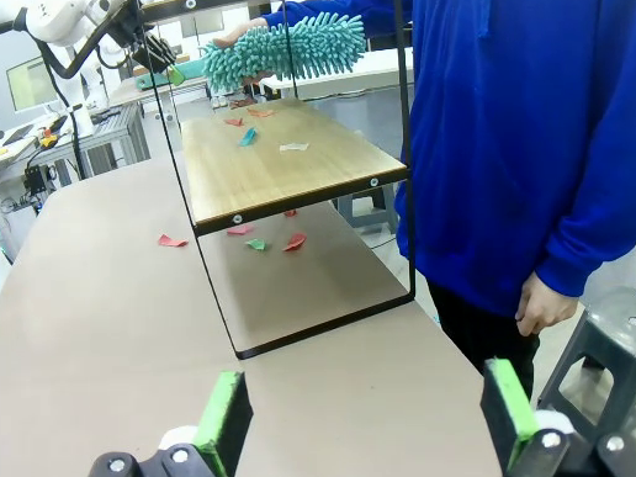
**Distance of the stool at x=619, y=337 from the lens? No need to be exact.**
About 88 centimeters

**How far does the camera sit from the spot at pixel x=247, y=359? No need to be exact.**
About 44 centimeters

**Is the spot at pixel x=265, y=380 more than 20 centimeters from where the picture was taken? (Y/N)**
Y

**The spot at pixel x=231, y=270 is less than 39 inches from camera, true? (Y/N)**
Y

